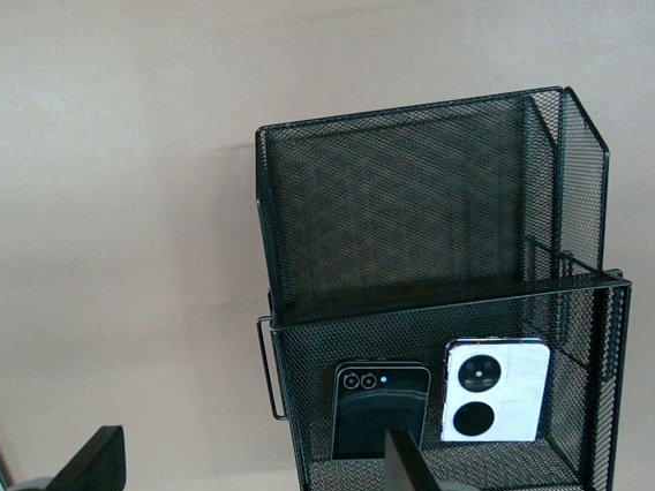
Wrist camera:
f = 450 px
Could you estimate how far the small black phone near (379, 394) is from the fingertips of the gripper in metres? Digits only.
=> 0.191
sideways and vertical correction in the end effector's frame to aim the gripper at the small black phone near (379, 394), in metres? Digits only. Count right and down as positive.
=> 0.081, 0.047
